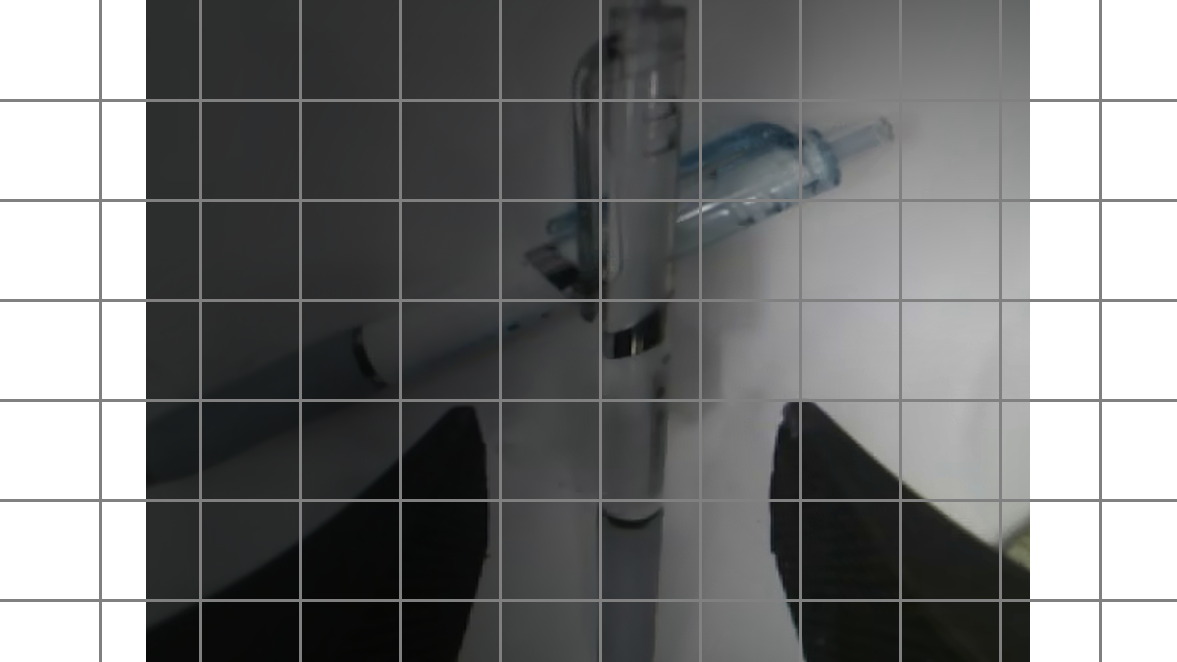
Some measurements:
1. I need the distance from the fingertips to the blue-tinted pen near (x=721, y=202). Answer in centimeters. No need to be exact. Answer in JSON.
{"value_cm": 4}
